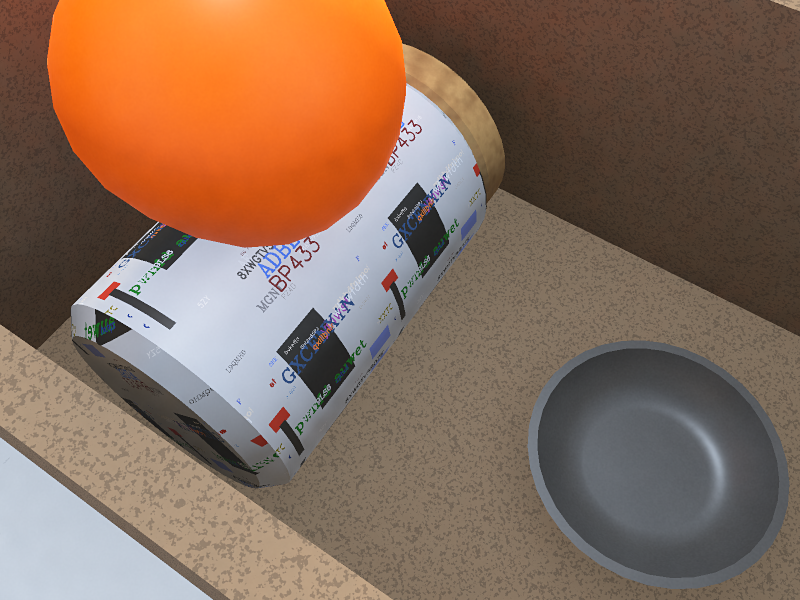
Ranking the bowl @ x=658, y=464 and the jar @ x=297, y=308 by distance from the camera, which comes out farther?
bowl
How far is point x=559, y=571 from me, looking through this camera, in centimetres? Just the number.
23.3
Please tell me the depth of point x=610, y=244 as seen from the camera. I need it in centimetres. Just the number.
29.6
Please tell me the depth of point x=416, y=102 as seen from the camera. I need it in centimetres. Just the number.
22.9
